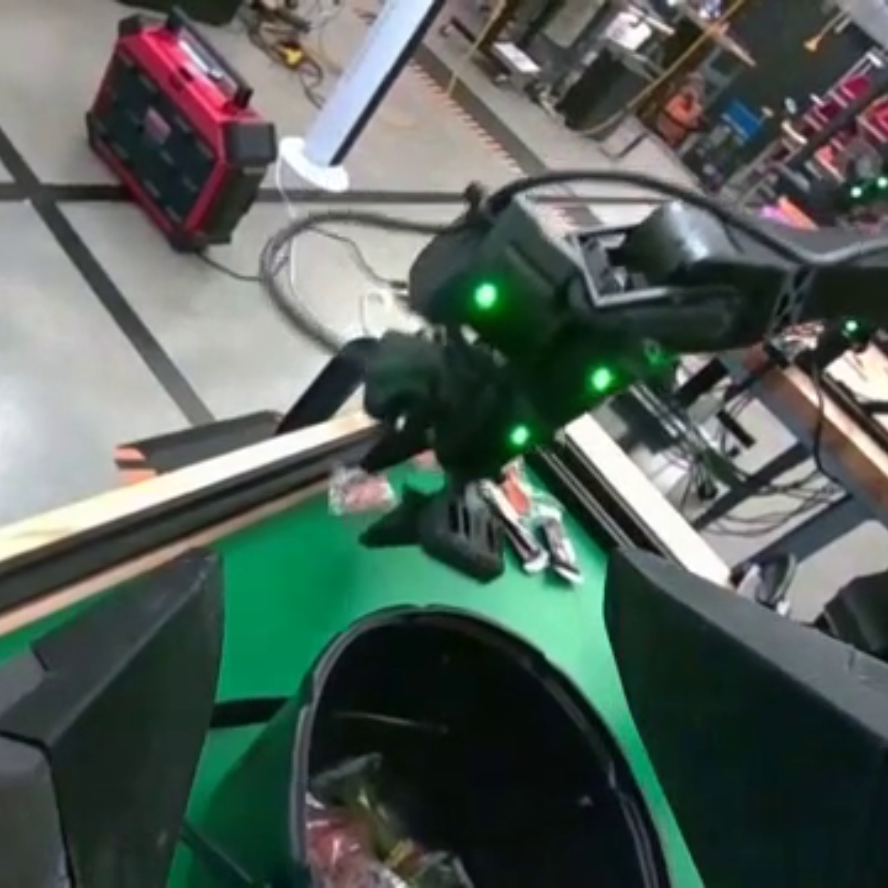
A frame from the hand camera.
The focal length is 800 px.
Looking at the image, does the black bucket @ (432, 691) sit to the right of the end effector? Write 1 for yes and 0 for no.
1

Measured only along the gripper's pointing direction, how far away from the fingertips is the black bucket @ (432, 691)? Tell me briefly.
Roughly 22.1 cm.

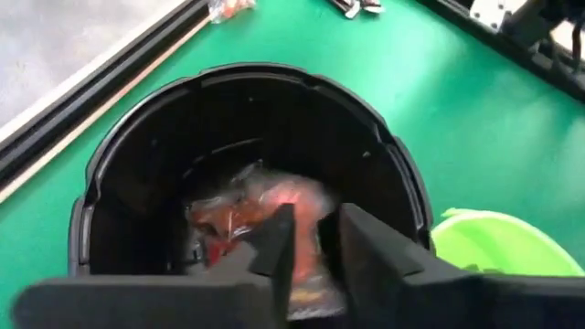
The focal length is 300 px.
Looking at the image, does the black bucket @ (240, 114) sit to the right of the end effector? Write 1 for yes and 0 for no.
0

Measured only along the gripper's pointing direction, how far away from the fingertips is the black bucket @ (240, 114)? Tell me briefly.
Roughly 11.2 cm.

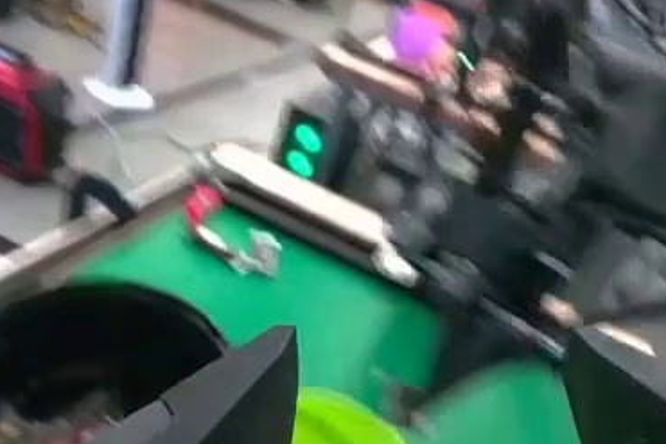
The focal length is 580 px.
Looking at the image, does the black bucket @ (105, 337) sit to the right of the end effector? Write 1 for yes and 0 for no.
0

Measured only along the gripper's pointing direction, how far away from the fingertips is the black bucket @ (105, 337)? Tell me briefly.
Roughly 30.4 cm.

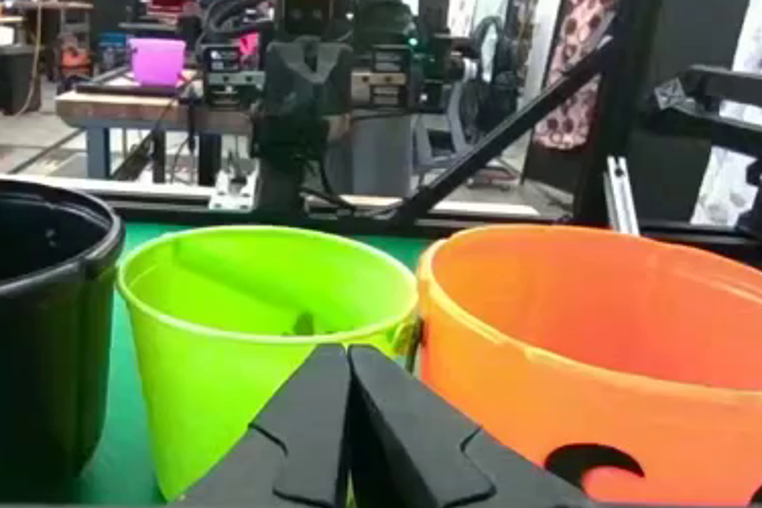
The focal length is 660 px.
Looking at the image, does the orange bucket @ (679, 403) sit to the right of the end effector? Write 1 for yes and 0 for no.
1

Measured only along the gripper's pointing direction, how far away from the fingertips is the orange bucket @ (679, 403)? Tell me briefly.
Roughly 7.9 cm.

